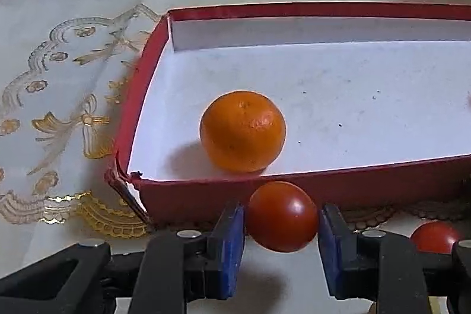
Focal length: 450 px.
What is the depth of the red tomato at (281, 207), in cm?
15.0
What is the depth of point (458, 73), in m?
0.326
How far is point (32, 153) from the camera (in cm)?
23.9
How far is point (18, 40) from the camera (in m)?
0.375
